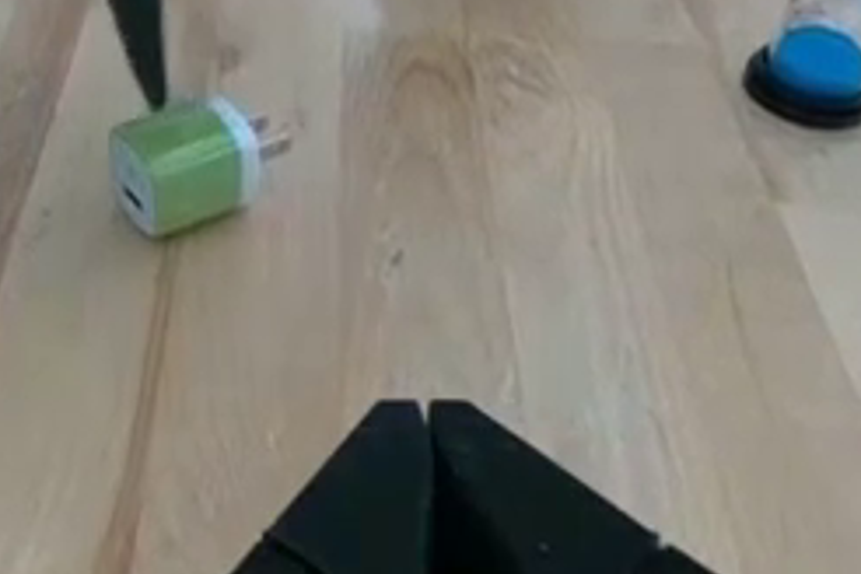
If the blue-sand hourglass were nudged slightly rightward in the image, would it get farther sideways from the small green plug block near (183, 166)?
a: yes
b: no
a
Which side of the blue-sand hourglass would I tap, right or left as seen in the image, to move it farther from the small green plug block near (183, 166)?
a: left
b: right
a
